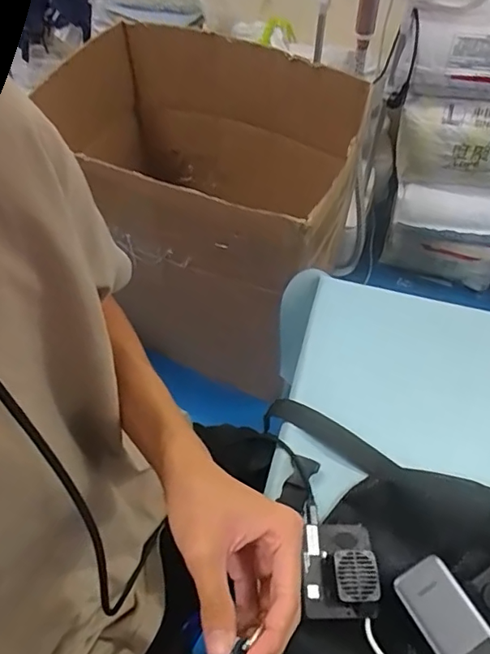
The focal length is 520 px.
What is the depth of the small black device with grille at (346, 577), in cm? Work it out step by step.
Opposite edges: (341, 524), (341, 620)
True span ≈ 8.6 cm
Apparent span = 620 - 524 = 96 px
Depth = focal length * true span / apparent span = 520 * 8.6 / 96 = 46.6 cm
